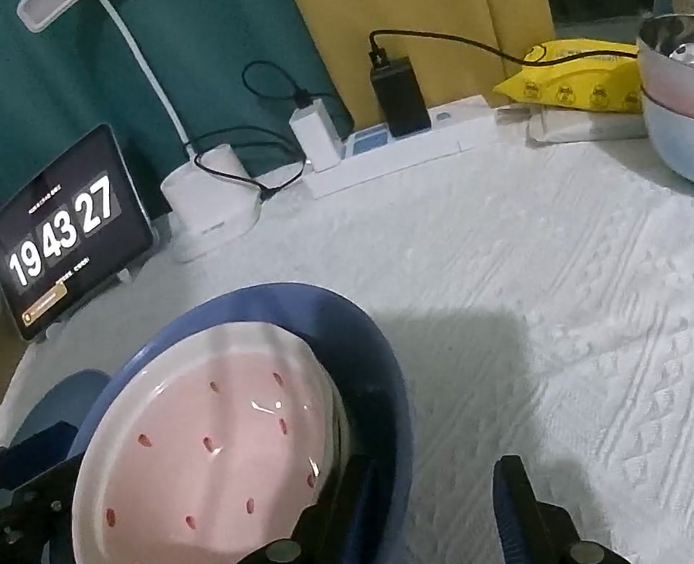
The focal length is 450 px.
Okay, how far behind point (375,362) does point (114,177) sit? 337 mm
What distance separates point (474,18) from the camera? 356 mm
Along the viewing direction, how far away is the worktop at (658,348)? 168 mm
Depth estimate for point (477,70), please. 399 mm
